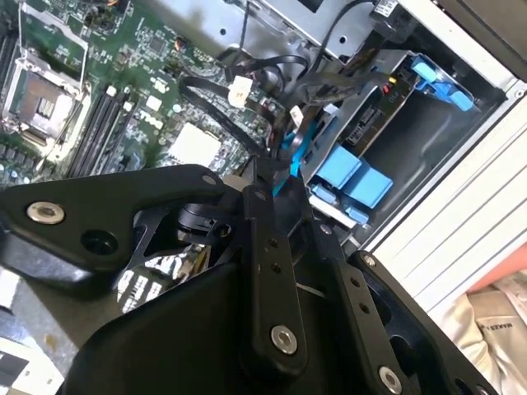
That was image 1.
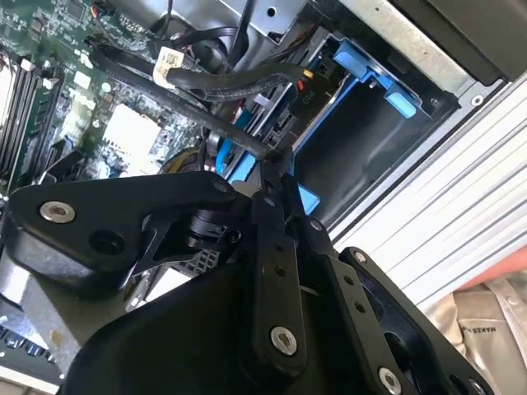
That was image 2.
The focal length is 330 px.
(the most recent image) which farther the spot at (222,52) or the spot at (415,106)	The spot at (222,52)
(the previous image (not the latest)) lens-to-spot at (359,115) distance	23.1cm
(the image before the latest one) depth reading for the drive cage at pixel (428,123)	26.9cm
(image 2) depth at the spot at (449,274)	42.2cm
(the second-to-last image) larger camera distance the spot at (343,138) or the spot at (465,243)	The spot at (465,243)
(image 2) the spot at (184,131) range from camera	32.0cm
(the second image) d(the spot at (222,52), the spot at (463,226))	32.9cm
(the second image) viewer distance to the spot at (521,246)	39.2cm
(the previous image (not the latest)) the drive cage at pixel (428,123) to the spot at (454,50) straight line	8.9cm
